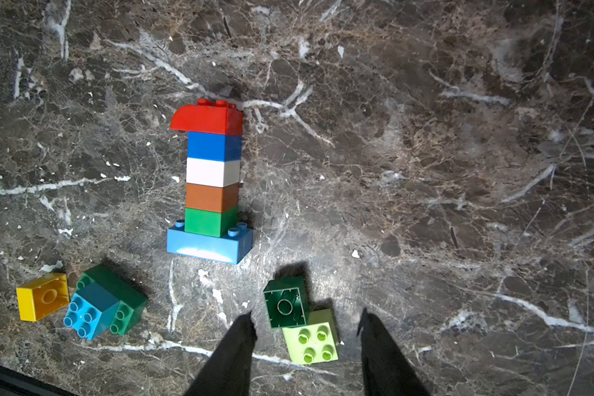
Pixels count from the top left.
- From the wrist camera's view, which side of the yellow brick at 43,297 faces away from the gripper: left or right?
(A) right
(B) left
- (B)
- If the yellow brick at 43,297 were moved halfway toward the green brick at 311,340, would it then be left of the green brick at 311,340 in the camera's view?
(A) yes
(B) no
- (A)
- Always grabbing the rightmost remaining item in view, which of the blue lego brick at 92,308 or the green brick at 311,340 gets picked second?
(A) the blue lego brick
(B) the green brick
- (A)
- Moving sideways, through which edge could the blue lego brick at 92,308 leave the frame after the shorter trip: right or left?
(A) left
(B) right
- (A)
